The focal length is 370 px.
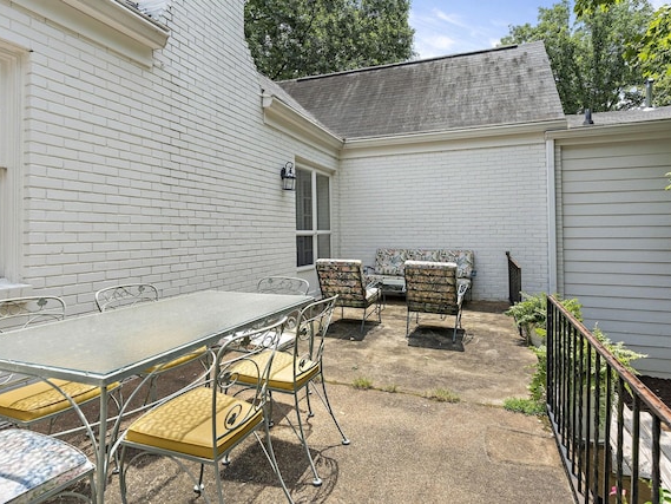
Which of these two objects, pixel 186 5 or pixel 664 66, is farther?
pixel 664 66

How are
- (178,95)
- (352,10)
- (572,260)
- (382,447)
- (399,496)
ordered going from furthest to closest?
(352,10) → (572,260) → (178,95) → (382,447) → (399,496)

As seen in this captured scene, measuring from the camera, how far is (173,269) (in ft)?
12.9

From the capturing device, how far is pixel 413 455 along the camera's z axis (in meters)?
2.17

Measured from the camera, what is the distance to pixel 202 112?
171 inches

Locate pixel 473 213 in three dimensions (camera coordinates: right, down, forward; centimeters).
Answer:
(269, -76, 715)

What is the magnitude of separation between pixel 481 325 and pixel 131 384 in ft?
14.1

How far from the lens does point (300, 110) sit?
6878 millimetres

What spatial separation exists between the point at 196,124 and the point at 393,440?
378 cm

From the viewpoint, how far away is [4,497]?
117 cm

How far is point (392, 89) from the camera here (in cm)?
936

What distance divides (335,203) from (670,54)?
579 cm

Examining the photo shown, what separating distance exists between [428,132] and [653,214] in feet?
12.9

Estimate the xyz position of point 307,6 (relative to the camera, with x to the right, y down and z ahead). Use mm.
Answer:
(-1264, -11099, 16882)

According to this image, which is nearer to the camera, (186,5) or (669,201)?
(186,5)

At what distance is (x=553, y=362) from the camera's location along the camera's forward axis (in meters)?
2.48

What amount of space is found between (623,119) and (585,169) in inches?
67.2

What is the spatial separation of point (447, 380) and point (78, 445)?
2.72m

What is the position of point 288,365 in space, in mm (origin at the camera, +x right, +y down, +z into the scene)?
(-294, 711, 2345)

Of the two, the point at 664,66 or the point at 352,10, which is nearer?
the point at 664,66

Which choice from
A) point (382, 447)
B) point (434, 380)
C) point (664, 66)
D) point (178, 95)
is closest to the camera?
point (382, 447)

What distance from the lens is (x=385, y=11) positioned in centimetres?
1788

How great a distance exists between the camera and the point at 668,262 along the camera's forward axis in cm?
564
